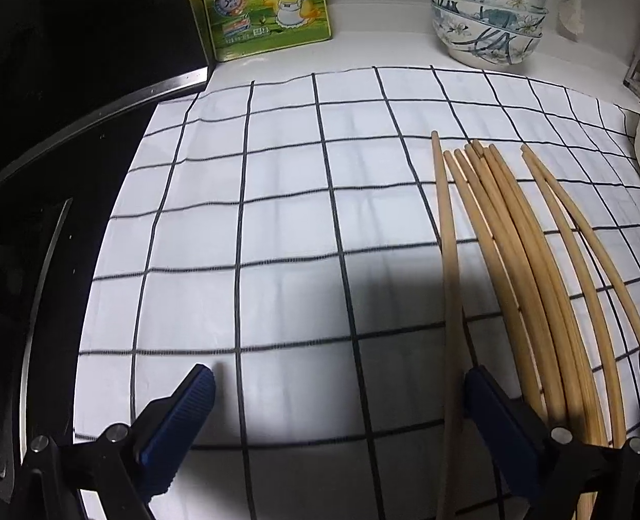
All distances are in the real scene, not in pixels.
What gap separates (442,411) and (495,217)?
99 mm

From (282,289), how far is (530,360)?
0.111m

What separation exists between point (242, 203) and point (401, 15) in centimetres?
31.6

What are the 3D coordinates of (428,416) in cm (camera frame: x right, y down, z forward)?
(4.0, 5.8, 10.2)

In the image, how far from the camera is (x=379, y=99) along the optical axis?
0.638ft

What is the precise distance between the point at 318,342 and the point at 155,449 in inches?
2.91

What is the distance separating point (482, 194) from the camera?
0.151 m

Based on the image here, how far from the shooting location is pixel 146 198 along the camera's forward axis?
160 mm

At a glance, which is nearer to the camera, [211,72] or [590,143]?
[590,143]

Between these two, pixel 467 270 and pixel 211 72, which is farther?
pixel 211 72

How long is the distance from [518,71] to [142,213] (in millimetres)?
373

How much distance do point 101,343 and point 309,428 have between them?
102 millimetres

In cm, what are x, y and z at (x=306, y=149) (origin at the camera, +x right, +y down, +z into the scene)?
(-0.8, -6.4, 17.5)

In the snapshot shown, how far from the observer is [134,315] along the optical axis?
0.406ft

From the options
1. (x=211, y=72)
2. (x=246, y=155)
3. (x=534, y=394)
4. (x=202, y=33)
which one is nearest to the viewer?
(x=534, y=394)

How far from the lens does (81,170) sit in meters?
0.214

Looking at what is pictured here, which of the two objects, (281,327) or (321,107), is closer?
(281,327)

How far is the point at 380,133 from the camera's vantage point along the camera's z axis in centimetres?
18.0

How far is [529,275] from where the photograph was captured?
0.125 meters

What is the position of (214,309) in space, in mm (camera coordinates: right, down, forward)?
(-45, 21, 128)

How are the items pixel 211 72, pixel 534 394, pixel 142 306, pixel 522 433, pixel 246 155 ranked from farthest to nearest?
pixel 211 72 > pixel 246 155 > pixel 142 306 > pixel 534 394 > pixel 522 433

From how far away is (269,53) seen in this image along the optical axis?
0.277m

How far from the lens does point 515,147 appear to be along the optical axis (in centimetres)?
17.4
